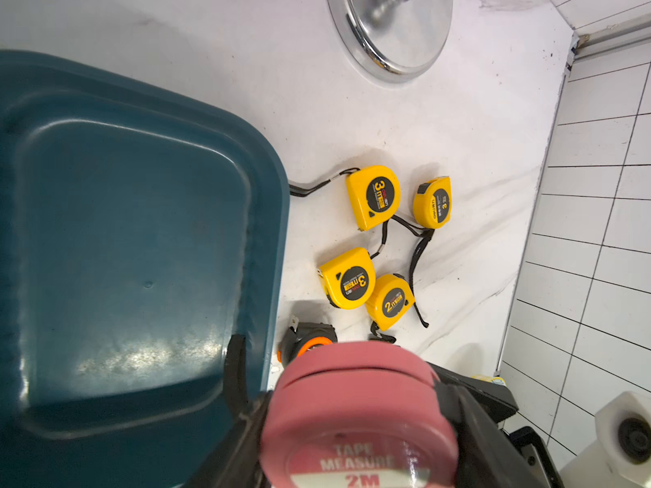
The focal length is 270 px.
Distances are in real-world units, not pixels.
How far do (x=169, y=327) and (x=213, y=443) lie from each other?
93 mm

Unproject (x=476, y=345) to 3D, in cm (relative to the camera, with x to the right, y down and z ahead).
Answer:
(28.4, 17.9, 48.8)

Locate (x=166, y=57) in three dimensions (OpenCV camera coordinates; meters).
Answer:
(-0.111, -0.123, 0.205)

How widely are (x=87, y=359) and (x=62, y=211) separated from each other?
0.331 feet

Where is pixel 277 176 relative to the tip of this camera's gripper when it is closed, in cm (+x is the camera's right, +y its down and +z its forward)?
(-4.2, -9.4, 9.9)

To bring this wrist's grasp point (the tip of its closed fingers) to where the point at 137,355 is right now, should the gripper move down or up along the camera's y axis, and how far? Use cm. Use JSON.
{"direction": "down", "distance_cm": 3.2}

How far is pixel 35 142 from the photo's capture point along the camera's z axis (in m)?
0.19

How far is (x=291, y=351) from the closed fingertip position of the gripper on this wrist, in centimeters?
17.9

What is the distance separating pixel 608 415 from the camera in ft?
0.42

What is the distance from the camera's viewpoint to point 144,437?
22.7 centimetres

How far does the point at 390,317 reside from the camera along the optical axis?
32.7cm

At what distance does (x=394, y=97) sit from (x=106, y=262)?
29.8 centimetres

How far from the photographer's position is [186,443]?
8.95 inches

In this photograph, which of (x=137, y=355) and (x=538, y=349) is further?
(x=538, y=349)

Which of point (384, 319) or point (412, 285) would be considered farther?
point (412, 285)

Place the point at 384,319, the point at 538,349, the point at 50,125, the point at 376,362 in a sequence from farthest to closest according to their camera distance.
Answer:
1. the point at 538,349
2. the point at 384,319
3. the point at 50,125
4. the point at 376,362

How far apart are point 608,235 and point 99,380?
2.347 ft

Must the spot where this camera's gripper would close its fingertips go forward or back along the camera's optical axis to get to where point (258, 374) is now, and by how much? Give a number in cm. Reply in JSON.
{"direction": "forward", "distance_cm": 12.6}

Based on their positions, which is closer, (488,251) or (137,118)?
(137,118)

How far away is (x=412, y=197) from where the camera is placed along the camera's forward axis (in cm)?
34.0

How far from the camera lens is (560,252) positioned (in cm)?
49.9

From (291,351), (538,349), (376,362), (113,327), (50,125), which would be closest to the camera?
(376,362)

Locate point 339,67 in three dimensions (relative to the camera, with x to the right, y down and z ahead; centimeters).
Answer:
(1.5, -15.9, 26.4)

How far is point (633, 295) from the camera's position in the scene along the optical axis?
408mm

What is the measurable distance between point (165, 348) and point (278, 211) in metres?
0.15

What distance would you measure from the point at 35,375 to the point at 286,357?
17.1cm

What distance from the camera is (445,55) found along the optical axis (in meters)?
0.32
